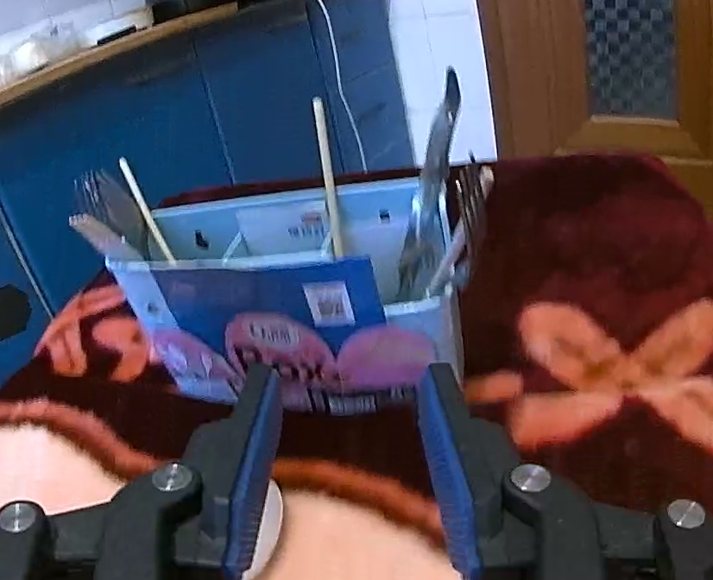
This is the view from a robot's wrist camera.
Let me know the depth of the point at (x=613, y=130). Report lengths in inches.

51.4 in

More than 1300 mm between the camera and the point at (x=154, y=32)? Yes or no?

no

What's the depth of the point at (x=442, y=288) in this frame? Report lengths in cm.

25.5 cm

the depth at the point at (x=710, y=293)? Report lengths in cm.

29.6 cm

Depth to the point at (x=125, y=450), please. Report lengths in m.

0.295 m

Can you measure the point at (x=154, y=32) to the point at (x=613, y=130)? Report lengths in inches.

46.8 in

